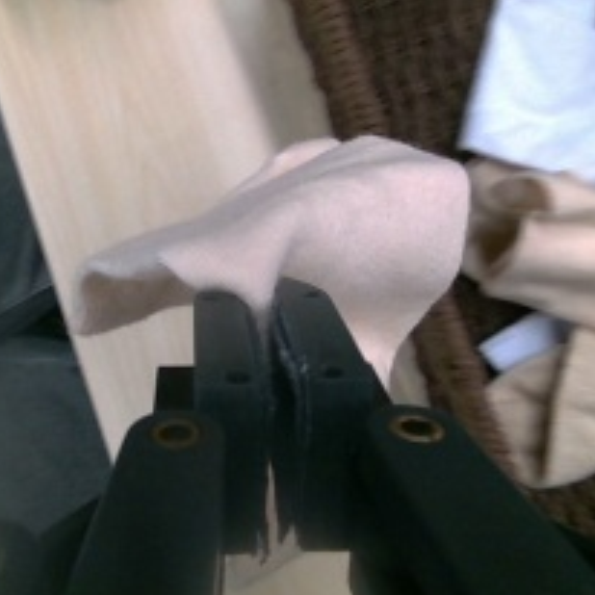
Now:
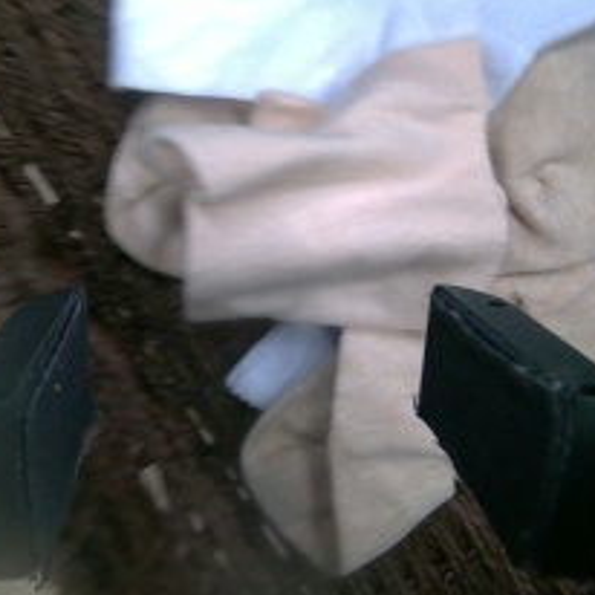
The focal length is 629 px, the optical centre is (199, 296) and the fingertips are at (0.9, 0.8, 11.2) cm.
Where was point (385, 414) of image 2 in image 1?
out of view
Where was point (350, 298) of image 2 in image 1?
[593, 305]
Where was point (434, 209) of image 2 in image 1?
out of view
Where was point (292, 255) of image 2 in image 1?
[579, 262]
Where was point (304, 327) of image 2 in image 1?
[548, 322]
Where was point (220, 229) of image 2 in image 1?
[543, 236]
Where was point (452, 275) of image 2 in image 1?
out of view
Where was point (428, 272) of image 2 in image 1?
out of view
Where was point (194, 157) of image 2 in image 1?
[553, 190]
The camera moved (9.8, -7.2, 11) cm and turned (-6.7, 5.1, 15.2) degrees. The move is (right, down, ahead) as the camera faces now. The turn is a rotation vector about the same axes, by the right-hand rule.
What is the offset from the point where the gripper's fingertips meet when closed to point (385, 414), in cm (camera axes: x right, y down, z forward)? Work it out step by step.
In image 1: out of view, so can't triangulate
Depth ≈ 17.9 cm
Right of the camera = (x − centre x) × depth / focal length = (385 − 199) × 17.9 / 629 = 5.3 cm
Down from the camera = (y − centre y) × depth / focal length = (414 − 296) × 17.9 / 629 = 3.4 cm
Offset = (right, down, depth) − fingertips = (5.3, 3.4, 17.9) − (0.9, 0.8, 11.2) = (4.4, 2.6, 6.7) cm
Between the fingers? no
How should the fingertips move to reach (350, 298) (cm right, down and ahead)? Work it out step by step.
In image 1: (593, 305)
Lens distortion: small
Corrected for the turn = (593, 305) rotated by (6.7, -5.1, -15.2) degrees = (504, 140)
Parallax in y = 140 − 298 = -158 px
Pixels from centre = 140 − 296 = -156 px
Depth = (focal length × move down − pixels from centre × move ahead) / parallax = (629 × (-7.2) − (-156) × 11) / (-158) = (-4528.8 − (-1716)) / (-158) = -2812.8 / (-158) = 17.8 cm
Right of the camera = (x − centre x) × depth / focal length = (350 − 199) × 17.8 / 629 = 4.3 cm
Down from the camera = (y − centre y) × depth / focal length = (298 − 296) × 17.8 / 629 = 0.1 cm
Offset = (right, down, depth) − fingertips = (4.3, 0.1, 17.8) − (0.9, 0.8, 11.2) = (3.4, -0.7, 6.6) cm
Between the fingers? no
